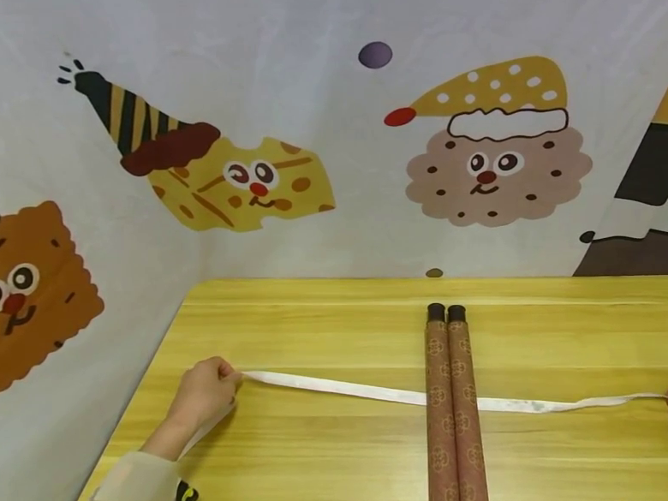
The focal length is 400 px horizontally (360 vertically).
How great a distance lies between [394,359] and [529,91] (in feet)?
1.59

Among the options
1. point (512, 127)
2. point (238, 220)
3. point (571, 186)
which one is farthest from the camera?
point (238, 220)

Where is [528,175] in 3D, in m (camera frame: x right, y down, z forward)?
(0.290, -0.123, 0.556)

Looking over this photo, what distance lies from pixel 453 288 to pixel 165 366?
1.664ft

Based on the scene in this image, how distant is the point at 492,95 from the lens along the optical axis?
1.518 ft

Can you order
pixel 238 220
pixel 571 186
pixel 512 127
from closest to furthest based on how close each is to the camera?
1. pixel 512 127
2. pixel 571 186
3. pixel 238 220

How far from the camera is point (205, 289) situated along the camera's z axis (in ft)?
2.67

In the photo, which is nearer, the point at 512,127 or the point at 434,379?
the point at 512,127

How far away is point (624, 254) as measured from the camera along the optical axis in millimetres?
663

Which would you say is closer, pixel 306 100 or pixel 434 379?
pixel 306 100

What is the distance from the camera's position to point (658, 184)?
0.53 m

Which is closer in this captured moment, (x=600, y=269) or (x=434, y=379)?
(x=434, y=379)

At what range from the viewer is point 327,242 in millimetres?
717

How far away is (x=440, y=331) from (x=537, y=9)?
508 mm

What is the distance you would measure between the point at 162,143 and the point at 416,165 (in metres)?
0.35

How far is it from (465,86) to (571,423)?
1.771ft

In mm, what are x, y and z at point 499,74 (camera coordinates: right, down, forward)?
(195, -231, 440)

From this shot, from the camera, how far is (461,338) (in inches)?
24.88

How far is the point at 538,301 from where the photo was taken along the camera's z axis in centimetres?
70.0

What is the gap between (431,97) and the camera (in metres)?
0.47

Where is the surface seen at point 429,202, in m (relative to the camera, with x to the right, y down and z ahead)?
(0.151, -0.083, 0.618)

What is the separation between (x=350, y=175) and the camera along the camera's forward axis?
0.59 m

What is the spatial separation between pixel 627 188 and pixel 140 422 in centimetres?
82.1
